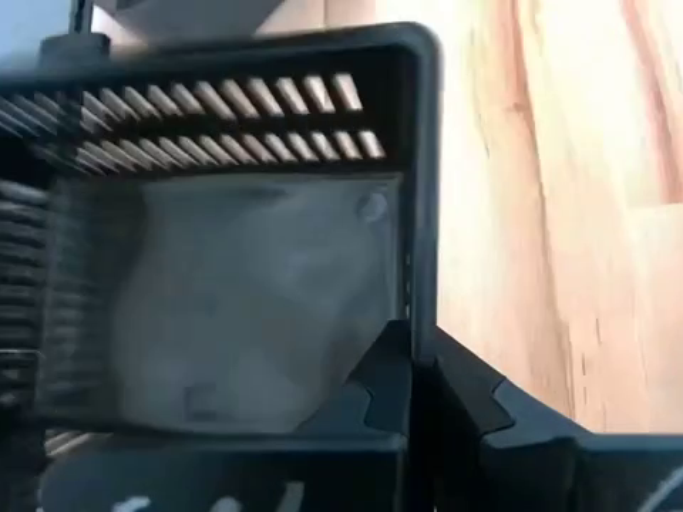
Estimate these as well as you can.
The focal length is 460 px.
1. distance camera point (510, 130)
Use millimeters. Leave out the unit.
293
2. Which is the more faraway one, point (464, 80) or point (10, 344)?
point (464, 80)
3. Depth reading at point (266, 334) in millimeters? Leave out the unit.
178
4. What's the camera depth reading for point (26, 319) in millimeters? Leave out the unit.
186
5. Which of point (78, 431) or point (376, 417) is the shorter distance from the camera?
point (376, 417)
6. how far between point (510, 130) and point (10, 344)
Use millimeters. Leave out the unit.
284
